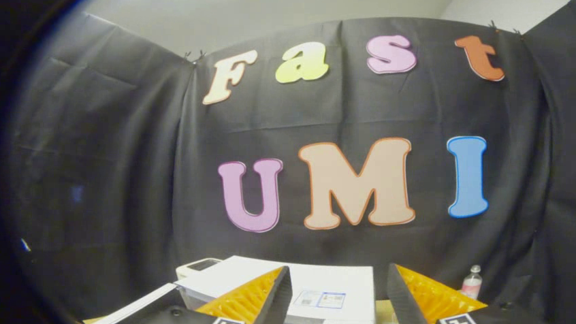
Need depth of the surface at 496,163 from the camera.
48.5 centimetres
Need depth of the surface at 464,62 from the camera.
55.9 centimetres
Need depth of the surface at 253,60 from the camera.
94.0 centimetres
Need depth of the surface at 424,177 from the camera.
58.8 centimetres
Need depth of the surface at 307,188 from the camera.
73.7 centimetres
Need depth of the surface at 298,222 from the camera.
73.7 centimetres
